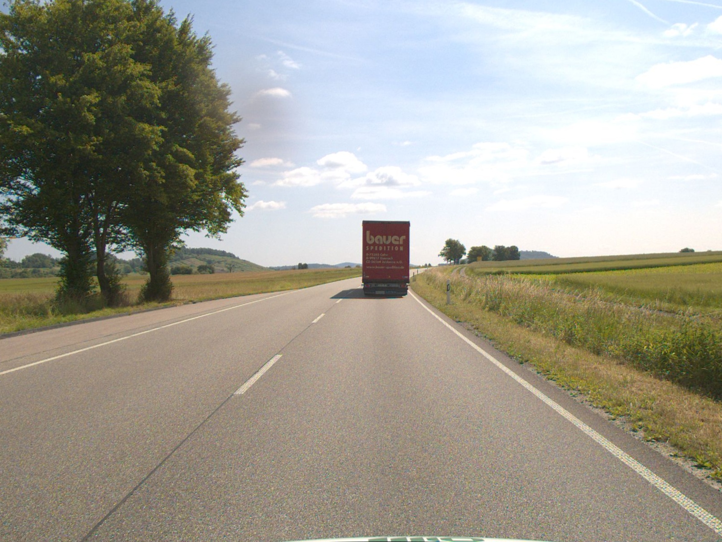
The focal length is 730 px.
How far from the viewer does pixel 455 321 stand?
2173 cm

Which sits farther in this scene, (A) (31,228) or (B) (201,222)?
(B) (201,222)

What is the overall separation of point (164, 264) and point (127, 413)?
98.6ft

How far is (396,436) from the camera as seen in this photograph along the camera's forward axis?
22.0 feet

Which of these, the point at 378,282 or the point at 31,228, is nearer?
the point at 31,228

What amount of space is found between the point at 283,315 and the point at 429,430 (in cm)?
1832

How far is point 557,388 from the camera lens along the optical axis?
9.51 meters

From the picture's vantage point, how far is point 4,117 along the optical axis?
26.4 metres

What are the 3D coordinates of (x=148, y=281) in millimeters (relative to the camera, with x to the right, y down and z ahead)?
(-10506, 477, 36534)

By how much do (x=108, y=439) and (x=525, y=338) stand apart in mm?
10811

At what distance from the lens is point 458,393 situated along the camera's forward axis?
29.8 ft

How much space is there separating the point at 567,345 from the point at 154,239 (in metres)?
25.9

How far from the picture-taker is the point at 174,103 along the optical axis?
31.5 meters

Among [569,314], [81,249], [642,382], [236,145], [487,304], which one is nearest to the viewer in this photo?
[642,382]

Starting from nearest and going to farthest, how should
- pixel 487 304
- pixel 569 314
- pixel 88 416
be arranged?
1. pixel 88 416
2. pixel 569 314
3. pixel 487 304

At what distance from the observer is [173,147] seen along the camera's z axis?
29.9 meters

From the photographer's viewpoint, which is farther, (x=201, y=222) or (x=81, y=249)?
(x=201, y=222)

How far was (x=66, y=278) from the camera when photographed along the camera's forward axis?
30.2 metres

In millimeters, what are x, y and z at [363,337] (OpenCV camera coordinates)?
(47, 1431, 16595)

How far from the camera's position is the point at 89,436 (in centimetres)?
682

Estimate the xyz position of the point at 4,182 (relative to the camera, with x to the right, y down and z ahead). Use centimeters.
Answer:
(-1483, -352, 3087)

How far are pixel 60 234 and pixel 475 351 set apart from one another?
69.9 feet

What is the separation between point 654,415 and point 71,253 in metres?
27.4
